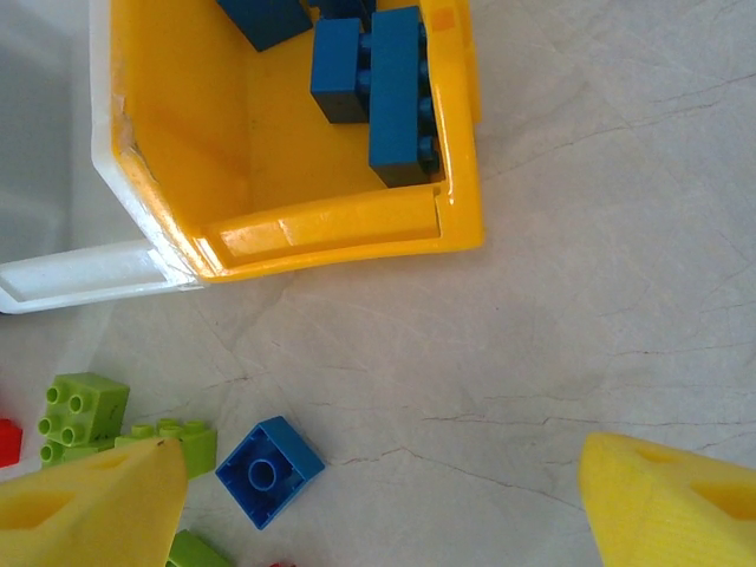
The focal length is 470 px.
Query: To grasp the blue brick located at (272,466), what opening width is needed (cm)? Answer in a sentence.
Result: To grasp the blue brick located at (272,466), the gripper must open about 3.6 cm.
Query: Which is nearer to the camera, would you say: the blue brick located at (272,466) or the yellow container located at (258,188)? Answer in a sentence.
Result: Between the blue brick located at (272,466) and the yellow container located at (258,188), the one that comes first in depth is the blue brick.
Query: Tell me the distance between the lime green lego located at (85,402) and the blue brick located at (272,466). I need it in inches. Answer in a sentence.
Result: The actual distance between the lime green lego located at (85,402) and the blue brick located at (272,466) is close to 4.1 in.
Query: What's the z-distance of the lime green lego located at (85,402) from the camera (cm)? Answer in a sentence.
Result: Along the camera's viewing axis, the lime green lego located at (85,402) is 22.4 cm out.
